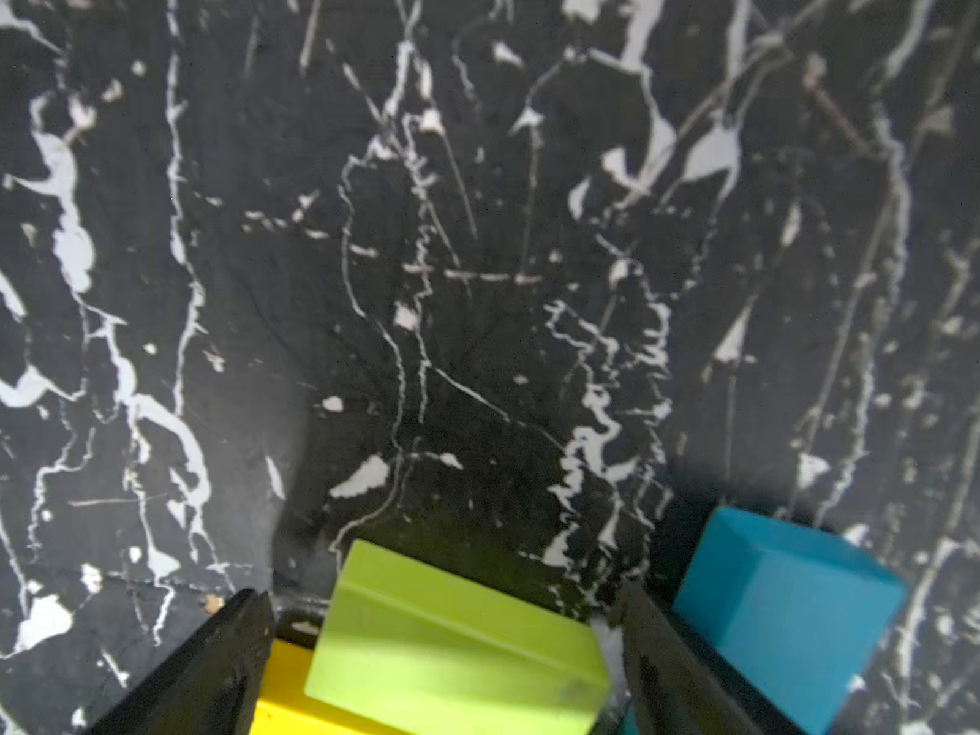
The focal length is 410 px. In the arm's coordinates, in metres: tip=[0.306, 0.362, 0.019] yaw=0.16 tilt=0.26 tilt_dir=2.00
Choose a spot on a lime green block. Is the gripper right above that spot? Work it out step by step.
Lime green block: at (456, 649)
Spot straight below the gripper: (451, 606)
Gap right in the picture ≈ 0.002 m
Gap up in the picture ≈ -0.001 m
Picture right, in the arm's axes = (cos(yaw), sin(yaw)) = (cos(0.16), sin(0.16)) = (0.987, 0.159)
Picture up, in the arm's axes = (-sin(yaw), cos(yaw)) = (-0.159, 0.987)
Move = gap right · picture right + gap up · picture up = 0.002 · (0.987, 0.159) + (-0.001) · (-0.159, 0.987) = (0.002, -0.001) m
Target = tip + move = (0.306, 0.362) + (0.002, -0.001) = (0.308, 0.361) m
Length of the move = √(0.002² + (-0.001)²) = 0.002 m
Lined up (within 0.02 m)? 0.002 < 0.02, so yes
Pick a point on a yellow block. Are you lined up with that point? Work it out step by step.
Yellow block: at (282, 700)
Spot straight below the gripper: (451, 606)
Gap right in the picture ≈ -0.037 m
Gap up in the picture ≈ -0.017 m
Picture right, in the arm's axes = (cos(yaw), sin(yaw)) = (cos(0.16), sin(0.16)) = (0.987, 0.159)
Picture up, in the arm's axes = (-sin(yaw), cos(yaw)) = (-0.159, 0.987)
Move = gap right · picture right + gap up · picture up = -0.037 · (0.987, 0.159) + (-0.017) · (-0.159, 0.987) = (-0.034, -0.023) m
Target = tip + move = (0.306, 0.362) + (-0.034, -0.023) = (0.272, 0.339) m
Length of the move = √((-0.034)² + (-0.023)²) = 0.041 m
Lined up (within 0.02 m)? 0.041 ≥ 0.02, so no
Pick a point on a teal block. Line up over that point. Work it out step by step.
Teal block: at (786, 611)
Spot straight below the gripper: (451, 606)
Gap right in the picture ≈ 0.062 m
Gap up in the picture ≈ 0.014 m
Picture right, in the arm's axes = (cos(yaw), sin(yaw)) = (cos(0.16), sin(0.16)) = (0.987, 0.159)
Picture up, in the arm's axes = (-sin(yaw), cos(yaw)) = (-0.159, 0.987)
Move = gap right · picture right + gap up · picture up = 0.062 · (0.987, 0.159) + 0.014 · (-0.159, 0.987) = (0.059, 0.024) m
Target = tip + move = (0.306, 0.362) + (0.059, 0.024) = (0.365, 0.386) m
Length of the move = √(0.059² + 0.024²) = 0.064 m
Lined up before moving (within 0.02 m)? 0.064 ≥ 0.02, so no
